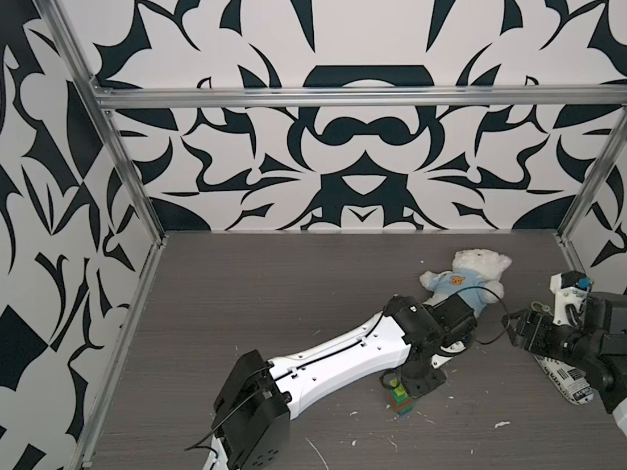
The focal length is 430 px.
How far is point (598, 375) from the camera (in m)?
0.55
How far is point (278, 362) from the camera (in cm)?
50.4
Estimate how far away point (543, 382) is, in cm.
95.3
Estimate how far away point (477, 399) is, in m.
0.93
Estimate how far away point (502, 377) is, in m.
0.96
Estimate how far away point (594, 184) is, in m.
1.12
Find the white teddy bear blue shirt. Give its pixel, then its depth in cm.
(473, 277), 101.4 cm
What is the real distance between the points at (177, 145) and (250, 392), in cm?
75.4
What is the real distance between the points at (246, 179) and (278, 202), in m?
0.11
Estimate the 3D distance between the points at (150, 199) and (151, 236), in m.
0.12
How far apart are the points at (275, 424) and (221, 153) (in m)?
0.81
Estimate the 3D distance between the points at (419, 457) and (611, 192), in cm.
80.8
